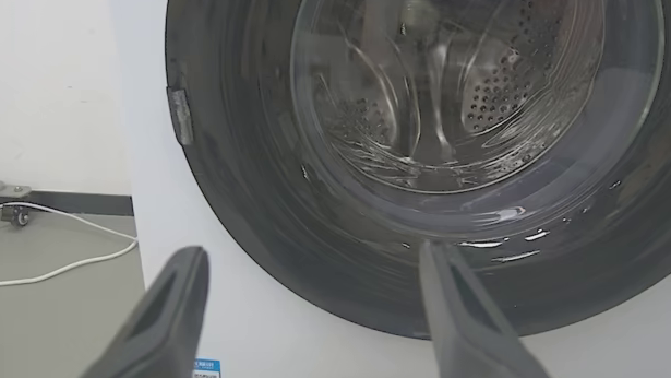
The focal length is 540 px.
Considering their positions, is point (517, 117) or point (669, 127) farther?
point (517, 117)

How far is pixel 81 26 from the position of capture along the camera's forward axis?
1.03m

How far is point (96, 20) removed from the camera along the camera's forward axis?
3.374ft

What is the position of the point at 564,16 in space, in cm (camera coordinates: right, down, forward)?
(19.5, -14.7, 46.1)

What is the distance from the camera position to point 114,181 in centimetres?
117.4

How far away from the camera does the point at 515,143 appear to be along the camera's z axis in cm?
53.3

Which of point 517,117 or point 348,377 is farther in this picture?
point 348,377

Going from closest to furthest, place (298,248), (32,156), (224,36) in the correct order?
(224,36) → (298,248) → (32,156)

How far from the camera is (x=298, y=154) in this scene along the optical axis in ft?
1.62

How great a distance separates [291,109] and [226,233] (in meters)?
0.14

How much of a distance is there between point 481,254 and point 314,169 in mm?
176

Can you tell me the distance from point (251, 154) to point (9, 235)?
908 millimetres

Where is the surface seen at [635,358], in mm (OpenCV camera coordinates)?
(334, 189, 577)

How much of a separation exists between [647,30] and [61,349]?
34.33 inches

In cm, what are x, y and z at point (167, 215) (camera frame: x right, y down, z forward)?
(-16.5, 2.6, 52.6)

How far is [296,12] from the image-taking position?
0.45 meters

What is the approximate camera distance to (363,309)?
20.18 inches

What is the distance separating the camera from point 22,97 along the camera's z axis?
43.41 inches

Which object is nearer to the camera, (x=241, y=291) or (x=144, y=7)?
(x=144, y=7)

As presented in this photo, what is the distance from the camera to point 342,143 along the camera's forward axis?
1.727ft

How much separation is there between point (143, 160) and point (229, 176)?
0.09 metres

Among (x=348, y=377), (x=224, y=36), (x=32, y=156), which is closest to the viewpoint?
(x=224, y=36)

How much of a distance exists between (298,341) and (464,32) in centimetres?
36.0
